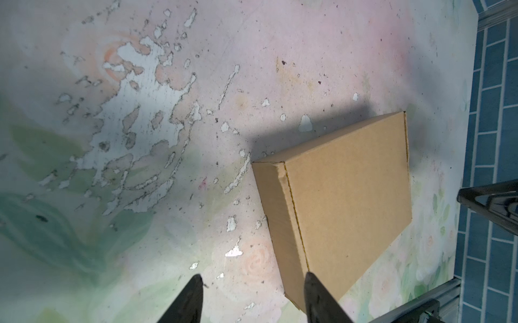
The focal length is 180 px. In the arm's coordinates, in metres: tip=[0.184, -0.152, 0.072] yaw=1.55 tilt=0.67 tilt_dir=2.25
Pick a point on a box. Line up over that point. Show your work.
Box: at (333, 185)
Where the gripper would land: (208, 239)
Offset right in the image: about 0.092 m
Offset up in the image: about 0.039 m
Image right, in the arm's axes = (cos(yaw), sin(yaw)) = (cos(1.55), sin(1.55)) = (0.021, 1.000)
Image up, in the arm's axes = (-sin(yaw), cos(yaw)) = (-1.000, 0.021)
Move = offset right * image right + offset up * image up = 0.092 * (0.021, 1.000) + 0.039 * (-1.000, 0.021) = (-0.037, 0.093) m
New position = tip + move = (0.184, -0.152) + (-0.037, 0.093) = (0.147, -0.059) m
Distance to move = sqrt((-0.037)^2 + 0.093^2) = 0.100 m
Lined up before moving (within 0.02 m)? 0.100 >= 0.02, so no
